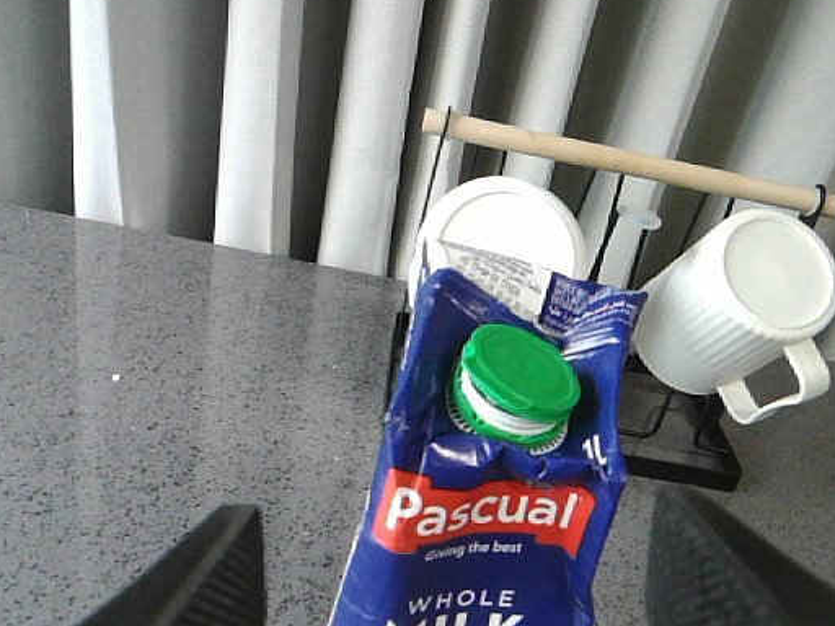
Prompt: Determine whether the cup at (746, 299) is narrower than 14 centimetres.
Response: Yes

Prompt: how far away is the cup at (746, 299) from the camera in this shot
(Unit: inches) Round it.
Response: 16

